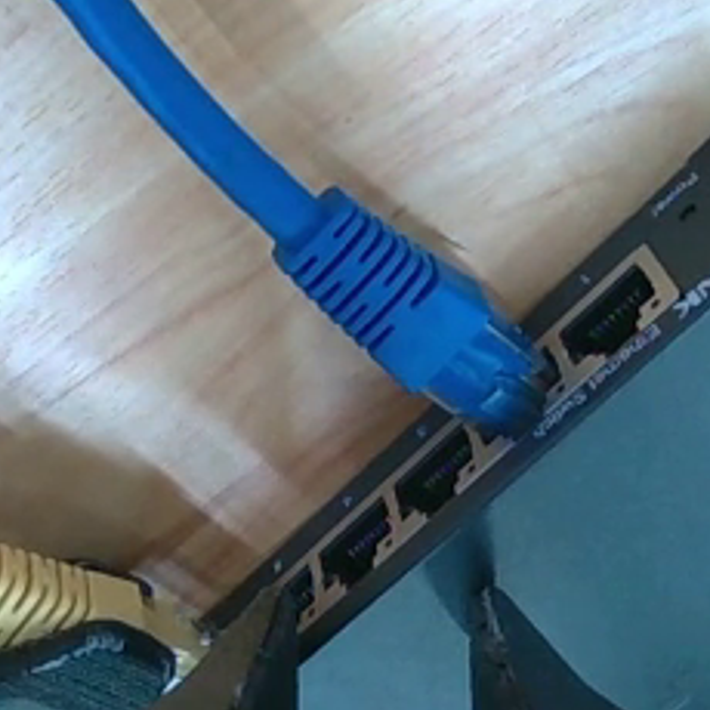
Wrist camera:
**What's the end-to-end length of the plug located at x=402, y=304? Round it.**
Around 3 cm long.

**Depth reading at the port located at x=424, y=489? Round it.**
Close to 15 cm.

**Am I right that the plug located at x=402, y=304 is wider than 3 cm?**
no

